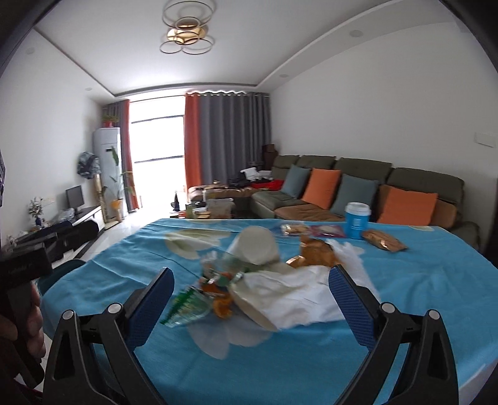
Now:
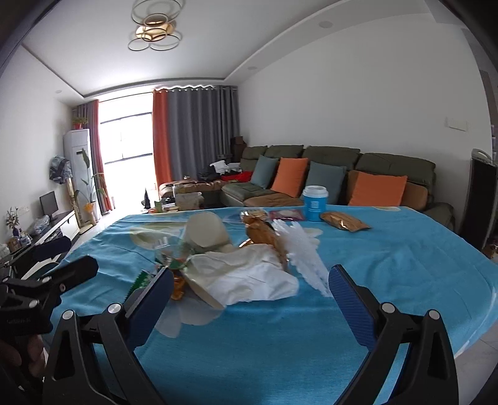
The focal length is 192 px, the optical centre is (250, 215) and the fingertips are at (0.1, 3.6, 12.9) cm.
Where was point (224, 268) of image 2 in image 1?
[280, 289]
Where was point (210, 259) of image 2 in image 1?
[266, 279]
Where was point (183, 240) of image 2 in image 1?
[233, 256]
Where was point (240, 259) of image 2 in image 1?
[298, 281]
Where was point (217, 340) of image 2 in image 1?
[268, 362]
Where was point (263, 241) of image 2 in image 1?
[319, 262]
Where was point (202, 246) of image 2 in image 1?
[254, 263]
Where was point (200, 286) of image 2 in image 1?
[253, 306]
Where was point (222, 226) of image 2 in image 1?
[274, 244]
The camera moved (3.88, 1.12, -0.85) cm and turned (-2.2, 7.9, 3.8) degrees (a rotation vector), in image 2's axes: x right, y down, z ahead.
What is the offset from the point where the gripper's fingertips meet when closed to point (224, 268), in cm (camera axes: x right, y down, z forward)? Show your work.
Match in image 1: (280, 289)
Lens distortion: too large to triangulate
Estimated depth ~ 19.5 cm
Right of the camera ~ -2.8 cm
Down from the camera ~ 5.6 cm
Offset = (right, down, depth) - fingertips = (-2.8, 5.6, 19.5) - (0.1, 3.6, 12.9) = (-2.9, 2.0, 6.6) cm
Would the fingertips close on that exact spot? no
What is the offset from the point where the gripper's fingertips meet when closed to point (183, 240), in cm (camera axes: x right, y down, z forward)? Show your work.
Match in image 1: (233, 256)
Lens distortion: too large to triangulate
Estimated depth ~ 25.3 cm
Right of the camera ~ -9.4 cm
Down from the camera ~ 3.5 cm
Offset = (right, down, depth) - fingertips = (-9.4, 3.5, 25.3) - (0.1, 3.6, 12.9) = (-9.5, -0.1, 12.4) cm
Would the fingertips close on that exact spot? no
